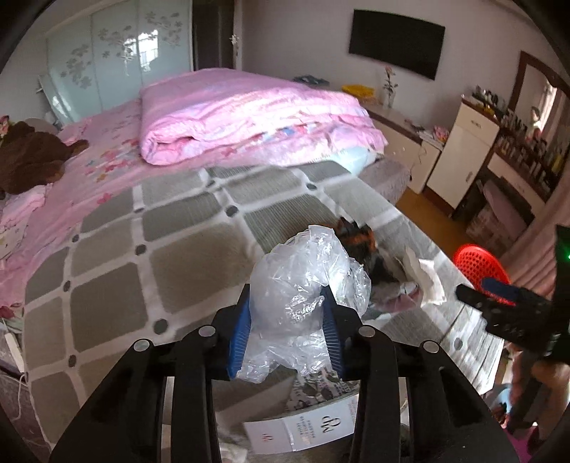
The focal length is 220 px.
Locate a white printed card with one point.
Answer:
[303, 428]

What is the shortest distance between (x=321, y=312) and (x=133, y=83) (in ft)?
11.875

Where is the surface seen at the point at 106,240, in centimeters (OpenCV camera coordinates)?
(-24.5, 0.3, 22.9)

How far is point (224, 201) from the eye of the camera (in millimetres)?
285

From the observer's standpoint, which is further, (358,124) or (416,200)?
(416,200)

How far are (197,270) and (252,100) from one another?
0.700m

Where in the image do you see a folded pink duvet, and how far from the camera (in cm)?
[249, 118], 66.9 cm

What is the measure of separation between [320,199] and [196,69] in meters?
3.599

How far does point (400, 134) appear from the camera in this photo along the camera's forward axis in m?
1.281

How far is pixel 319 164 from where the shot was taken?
1.228 ft

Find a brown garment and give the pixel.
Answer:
(31, 159)

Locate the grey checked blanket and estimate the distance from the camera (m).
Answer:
(143, 284), 0.196 m

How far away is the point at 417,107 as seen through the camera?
1.333 m

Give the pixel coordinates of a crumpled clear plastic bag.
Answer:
[303,284]

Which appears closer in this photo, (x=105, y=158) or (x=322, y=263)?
(x=322, y=263)

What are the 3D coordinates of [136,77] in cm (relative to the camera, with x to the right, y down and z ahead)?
(-209.1, -226.5, 193.1)

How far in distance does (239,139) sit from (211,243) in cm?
55.2

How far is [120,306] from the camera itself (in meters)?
0.175

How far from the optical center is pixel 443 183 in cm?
118.7

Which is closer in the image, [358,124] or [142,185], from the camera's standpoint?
[142,185]

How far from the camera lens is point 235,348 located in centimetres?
7.0

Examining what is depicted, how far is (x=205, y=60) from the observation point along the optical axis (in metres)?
2.728
